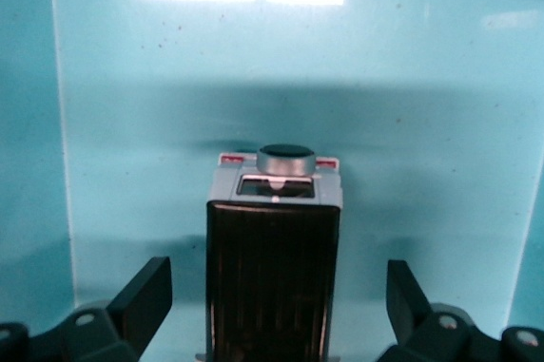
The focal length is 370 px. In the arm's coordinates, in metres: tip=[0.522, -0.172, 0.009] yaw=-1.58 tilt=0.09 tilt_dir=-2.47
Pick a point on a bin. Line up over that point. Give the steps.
Bin: at (421, 44)
Spot straight below the gripper: (282, 269)
Gap right in the picture: about 0.062 m
Gap up in the picture: about 0.098 m
Picture right, in the arm's axes = (cos(yaw), sin(yaw)) = (cos(-1.58), sin(-1.58)) = (-0.009, -1.000)
Picture up, in the arm's axes = (-sin(yaw), cos(yaw)) = (1.000, -0.009)
Move = gap right * picture right + gap up * picture up = 0.062 * (-0.009, -1.000) + 0.098 * (1.000, -0.009) = (0.097, -0.063) m
New position = tip + move = (0.522, -0.172) + (0.097, -0.063) = (0.619, -0.235) m
Length of the move = sqrt(0.097^2 + (-0.063)^2) = 0.116 m
Lined up to begin with (within 0.02 m)? 0.116 >= 0.02, so no
